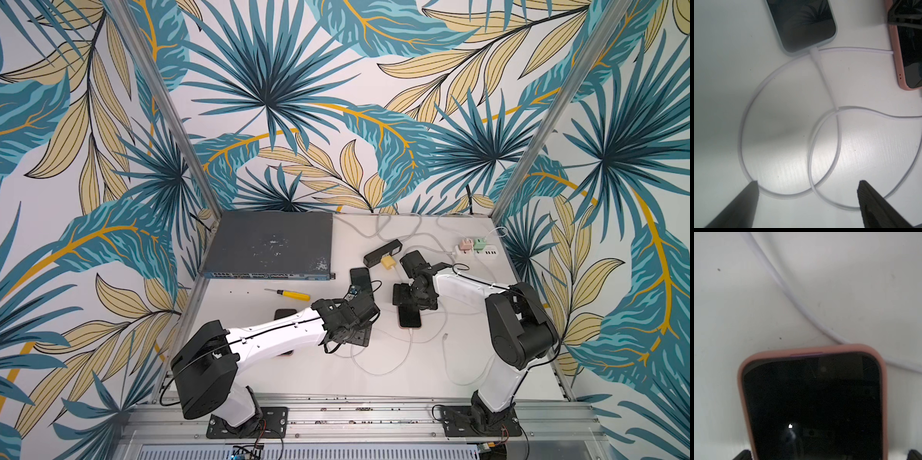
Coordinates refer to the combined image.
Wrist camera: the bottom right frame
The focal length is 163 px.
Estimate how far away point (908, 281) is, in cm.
8.2
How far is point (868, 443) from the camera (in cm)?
8.6
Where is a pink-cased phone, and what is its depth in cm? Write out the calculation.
Location: (813, 418)
Edge pixels: (747, 430), (887, 428)
Span in the image = √((887 - 747)² + (430 - 428)²) = 140 px
Actual span ≈ 7.5 cm
Depth = focal length · actual span / span in the image = 163 · 7.5 / 140 = 8.7 cm
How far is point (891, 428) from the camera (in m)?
0.10
